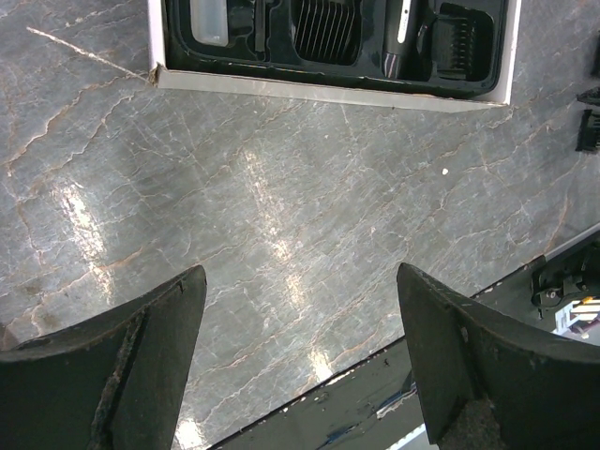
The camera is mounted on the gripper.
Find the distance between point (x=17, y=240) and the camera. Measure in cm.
around 23.1 centimeters
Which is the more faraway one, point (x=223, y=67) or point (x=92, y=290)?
point (x=92, y=290)
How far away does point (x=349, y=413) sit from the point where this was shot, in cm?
around 36.7 centimeters
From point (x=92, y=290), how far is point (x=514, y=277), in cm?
around 43.9 centimeters
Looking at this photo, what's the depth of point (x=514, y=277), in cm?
around 43.7 centimeters
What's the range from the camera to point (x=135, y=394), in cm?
around 8.6 centimeters
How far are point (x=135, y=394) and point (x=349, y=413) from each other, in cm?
around 32.9 centimeters
